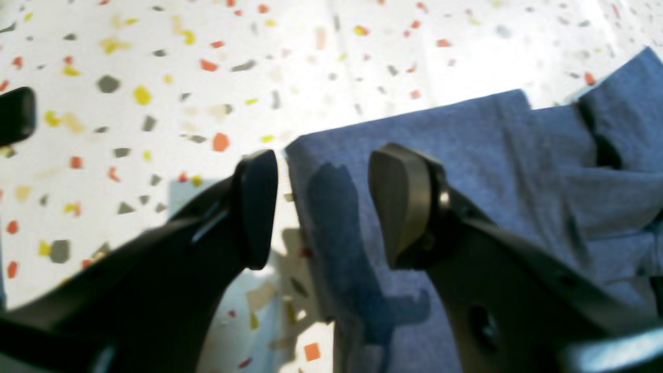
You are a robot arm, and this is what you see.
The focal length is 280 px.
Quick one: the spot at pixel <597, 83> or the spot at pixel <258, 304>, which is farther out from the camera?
The spot at pixel <597, 83>.

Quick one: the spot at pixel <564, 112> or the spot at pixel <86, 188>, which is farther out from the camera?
The spot at pixel <564, 112>.

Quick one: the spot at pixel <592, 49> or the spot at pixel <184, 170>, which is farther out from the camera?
The spot at pixel <592, 49>.

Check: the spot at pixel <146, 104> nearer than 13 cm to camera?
Nope.

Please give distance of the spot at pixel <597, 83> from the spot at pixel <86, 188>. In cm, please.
39.6 cm.

